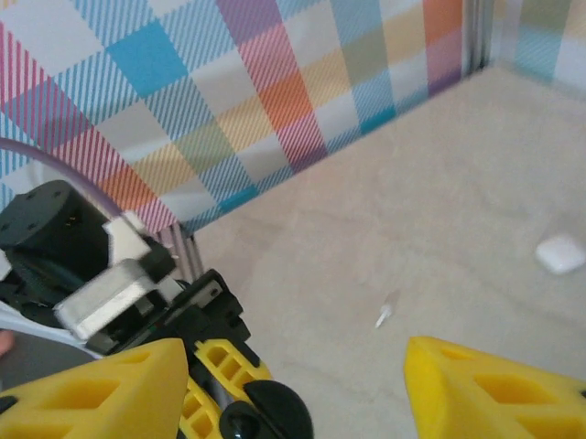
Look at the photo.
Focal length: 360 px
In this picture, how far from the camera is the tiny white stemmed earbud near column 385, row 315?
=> 18.6 in.
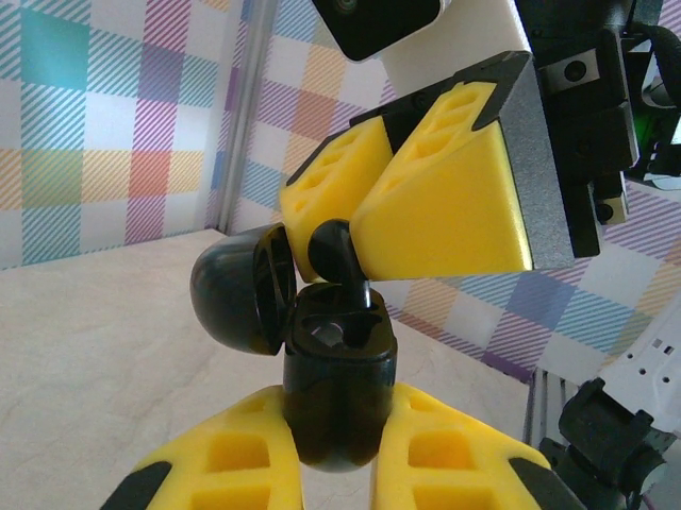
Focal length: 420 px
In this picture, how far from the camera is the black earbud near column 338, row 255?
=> 3.5 in.
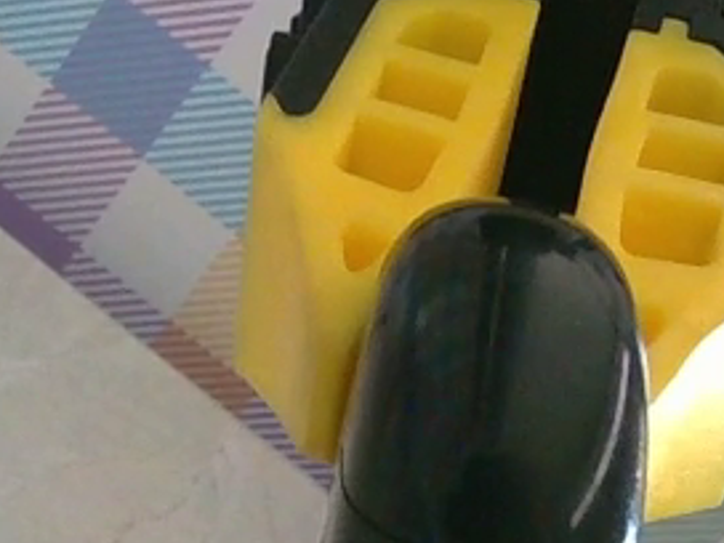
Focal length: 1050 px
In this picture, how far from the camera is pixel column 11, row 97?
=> 31.6 in.
